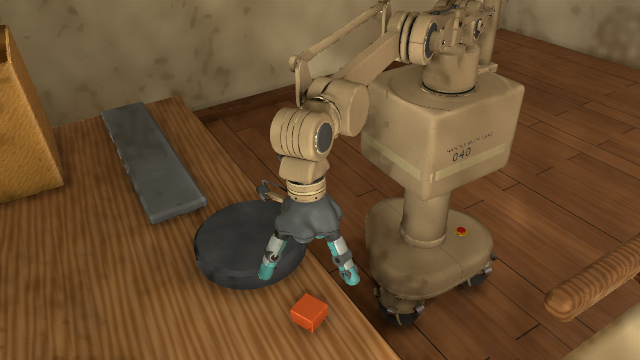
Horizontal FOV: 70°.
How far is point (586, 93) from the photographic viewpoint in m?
3.217

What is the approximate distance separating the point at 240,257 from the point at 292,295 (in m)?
0.127

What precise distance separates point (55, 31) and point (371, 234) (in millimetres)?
2139

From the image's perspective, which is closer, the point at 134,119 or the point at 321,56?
the point at 134,119

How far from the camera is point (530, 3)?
4113 mm

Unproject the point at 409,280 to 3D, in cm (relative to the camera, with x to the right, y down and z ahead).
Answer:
(30.0, 33.7, 153.6)

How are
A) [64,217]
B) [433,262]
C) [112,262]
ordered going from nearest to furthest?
1. [112,262]
2. [64,217]
3. [433,262]

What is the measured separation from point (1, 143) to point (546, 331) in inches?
70.24

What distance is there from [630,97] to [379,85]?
2657 millimetres

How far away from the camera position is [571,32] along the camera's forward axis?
387.5 centimetres

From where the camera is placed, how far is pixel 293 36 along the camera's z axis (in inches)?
131.59

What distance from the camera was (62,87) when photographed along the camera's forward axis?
271.9 centimetres

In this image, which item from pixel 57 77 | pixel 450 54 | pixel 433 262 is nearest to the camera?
pixel 450 54

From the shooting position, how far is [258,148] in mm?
2774

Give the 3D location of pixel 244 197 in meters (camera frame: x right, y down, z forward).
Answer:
(-0.188, 0.044, 1.143)

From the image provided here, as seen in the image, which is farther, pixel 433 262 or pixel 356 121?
pixel 433 262

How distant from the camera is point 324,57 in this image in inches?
140.49

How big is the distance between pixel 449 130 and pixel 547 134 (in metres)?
1.861

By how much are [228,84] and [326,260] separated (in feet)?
5.822

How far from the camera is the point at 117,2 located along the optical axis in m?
2.653

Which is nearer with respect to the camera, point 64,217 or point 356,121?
point 356,121

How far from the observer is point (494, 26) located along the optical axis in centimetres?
136.8

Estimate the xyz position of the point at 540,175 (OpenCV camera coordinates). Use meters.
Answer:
(1.171, -0.024, 2.435)
